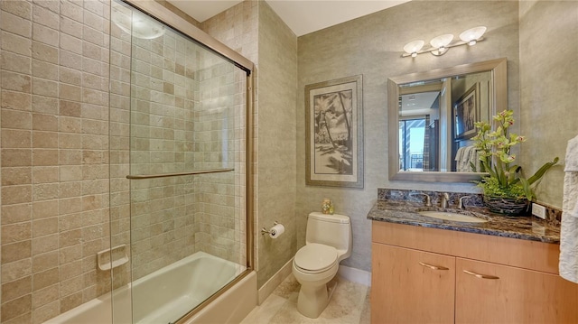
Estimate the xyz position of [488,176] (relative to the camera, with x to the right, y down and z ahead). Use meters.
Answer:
(1.48, 0.11, 1.50)

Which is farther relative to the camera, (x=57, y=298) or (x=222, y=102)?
(x=222, y=102)

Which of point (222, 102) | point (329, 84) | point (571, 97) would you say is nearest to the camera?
point (571, 97)

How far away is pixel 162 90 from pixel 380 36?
76.0 inches

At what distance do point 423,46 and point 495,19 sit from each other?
1.53ft

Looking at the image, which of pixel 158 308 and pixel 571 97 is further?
pixel 158 308

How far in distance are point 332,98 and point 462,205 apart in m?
1.43

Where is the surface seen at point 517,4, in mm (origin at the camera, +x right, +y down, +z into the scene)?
(1670, -1146, 1471)

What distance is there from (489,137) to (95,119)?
2677mm

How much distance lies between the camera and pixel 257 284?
1.71 m

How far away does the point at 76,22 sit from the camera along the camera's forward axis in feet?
3.91

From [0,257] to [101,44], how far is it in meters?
1.27

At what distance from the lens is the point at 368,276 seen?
194cm

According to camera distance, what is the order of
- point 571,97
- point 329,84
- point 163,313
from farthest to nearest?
point 329,84
point 163,313
point 571,97

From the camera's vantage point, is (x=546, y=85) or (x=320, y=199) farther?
(x=320, y=199)

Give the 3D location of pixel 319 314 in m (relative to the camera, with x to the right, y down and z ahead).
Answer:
(0.24, 1.20, 1.58)

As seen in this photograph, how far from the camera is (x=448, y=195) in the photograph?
5.31 ft

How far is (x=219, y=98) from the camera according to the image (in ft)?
5.67

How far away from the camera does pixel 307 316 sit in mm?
1565

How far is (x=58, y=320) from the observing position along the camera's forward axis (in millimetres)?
1103

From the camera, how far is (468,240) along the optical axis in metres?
1.12

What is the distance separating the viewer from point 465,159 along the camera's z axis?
157cm

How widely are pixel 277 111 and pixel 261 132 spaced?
1.11 feet
